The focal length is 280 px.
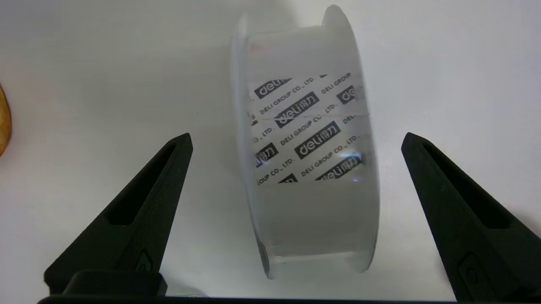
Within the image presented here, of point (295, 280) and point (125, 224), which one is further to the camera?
point (295, 280)

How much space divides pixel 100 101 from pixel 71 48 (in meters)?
0.033

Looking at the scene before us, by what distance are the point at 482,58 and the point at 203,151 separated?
18.1 cm

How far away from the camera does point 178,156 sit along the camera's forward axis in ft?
0.337

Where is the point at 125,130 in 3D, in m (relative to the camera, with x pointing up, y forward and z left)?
(0.015, 0.175, 0.094)

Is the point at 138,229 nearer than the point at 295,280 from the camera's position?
Yes

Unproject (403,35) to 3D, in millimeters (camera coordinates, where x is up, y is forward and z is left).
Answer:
(69, 159, -76)

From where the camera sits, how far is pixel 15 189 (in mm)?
187

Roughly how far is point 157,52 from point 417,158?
0.150 meters

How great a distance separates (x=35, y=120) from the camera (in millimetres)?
174

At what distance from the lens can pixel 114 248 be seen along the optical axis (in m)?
0.065

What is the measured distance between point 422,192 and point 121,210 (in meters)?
0.102

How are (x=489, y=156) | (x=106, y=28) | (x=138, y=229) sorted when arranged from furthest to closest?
(x=489, y=156)
(x=106, y=28)
(x=138, y=229)

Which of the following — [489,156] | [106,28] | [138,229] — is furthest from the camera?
[489,156]

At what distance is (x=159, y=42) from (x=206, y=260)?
0.498ft

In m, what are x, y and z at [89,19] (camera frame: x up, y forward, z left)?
(0.078, 0.157, 0.106)

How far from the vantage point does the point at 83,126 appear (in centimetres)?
17.4

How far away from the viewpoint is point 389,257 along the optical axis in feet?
0.661

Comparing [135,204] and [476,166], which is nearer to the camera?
[135,204]

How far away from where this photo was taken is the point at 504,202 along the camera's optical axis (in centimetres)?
18.9

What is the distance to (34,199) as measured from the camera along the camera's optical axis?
0.621 ft

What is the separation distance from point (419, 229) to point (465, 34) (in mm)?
129

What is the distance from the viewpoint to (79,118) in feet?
0.567
